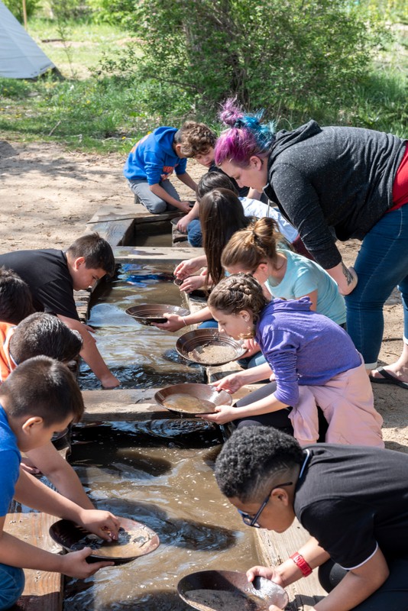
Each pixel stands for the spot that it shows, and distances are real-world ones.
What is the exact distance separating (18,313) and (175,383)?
117 cm

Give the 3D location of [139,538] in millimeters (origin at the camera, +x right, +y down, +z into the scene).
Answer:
(-239, 865, 2490)

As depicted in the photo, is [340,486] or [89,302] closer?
[340,486]

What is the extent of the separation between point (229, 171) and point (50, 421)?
1825mm

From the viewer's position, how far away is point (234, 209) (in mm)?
3990

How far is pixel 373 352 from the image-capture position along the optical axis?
3.63 meters

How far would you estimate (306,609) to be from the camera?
7.06ft

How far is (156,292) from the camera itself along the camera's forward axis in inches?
214

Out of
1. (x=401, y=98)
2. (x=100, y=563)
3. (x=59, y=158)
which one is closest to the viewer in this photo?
(x=100, y=563)

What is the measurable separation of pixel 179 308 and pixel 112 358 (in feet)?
2.04

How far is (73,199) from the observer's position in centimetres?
759

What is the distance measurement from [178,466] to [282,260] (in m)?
1.12

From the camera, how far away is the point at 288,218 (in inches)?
135

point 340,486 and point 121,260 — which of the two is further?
point 121,260

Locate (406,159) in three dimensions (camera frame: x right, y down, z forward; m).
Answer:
(0.98, -0.71, 3.26)

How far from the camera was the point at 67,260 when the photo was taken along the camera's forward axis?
148 inches

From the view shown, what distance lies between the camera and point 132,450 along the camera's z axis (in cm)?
338

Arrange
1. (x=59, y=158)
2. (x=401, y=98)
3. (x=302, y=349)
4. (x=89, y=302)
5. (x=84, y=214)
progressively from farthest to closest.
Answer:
1. (x=401, y=98)
2. (x=59, y=158)
3. (x=84, y=214)
4. (x=89, y=302)
5. (x=302, y=349)

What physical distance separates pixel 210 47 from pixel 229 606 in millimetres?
9610

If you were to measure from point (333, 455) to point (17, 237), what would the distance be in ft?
16.3

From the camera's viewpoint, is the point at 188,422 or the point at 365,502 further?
the point at 188,422

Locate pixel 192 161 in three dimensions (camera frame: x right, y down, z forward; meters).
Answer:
(-0.16, -2.03, 9.47)

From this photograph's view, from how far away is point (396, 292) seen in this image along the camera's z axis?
5566 millimetres
